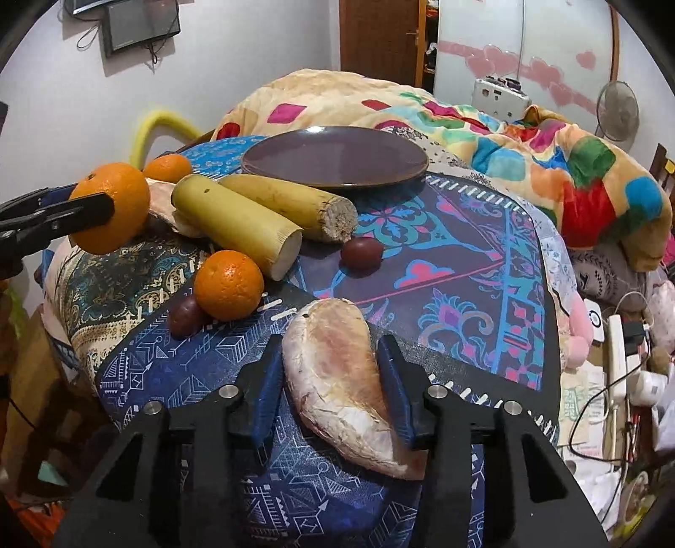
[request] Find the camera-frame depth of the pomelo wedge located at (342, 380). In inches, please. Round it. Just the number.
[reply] 4
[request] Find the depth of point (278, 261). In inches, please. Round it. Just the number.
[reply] 5
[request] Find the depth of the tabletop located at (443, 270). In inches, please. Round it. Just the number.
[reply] 6
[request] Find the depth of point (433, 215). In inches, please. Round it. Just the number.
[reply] 8
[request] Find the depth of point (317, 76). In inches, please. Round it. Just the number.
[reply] 25
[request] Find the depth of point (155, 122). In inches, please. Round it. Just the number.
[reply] 35
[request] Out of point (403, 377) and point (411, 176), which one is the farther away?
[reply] point (411, 176)
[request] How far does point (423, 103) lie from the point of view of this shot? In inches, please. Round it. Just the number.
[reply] 27
